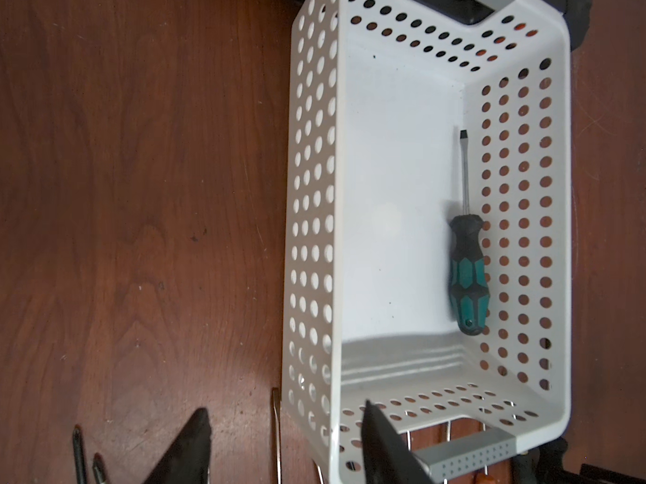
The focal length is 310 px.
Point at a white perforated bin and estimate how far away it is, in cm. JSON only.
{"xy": [337, 241], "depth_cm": 15.4}
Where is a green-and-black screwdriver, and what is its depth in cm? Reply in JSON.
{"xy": [467, 275], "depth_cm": 27.5}
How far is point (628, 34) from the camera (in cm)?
47.5
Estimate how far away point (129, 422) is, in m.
0.191
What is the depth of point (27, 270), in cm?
17.4
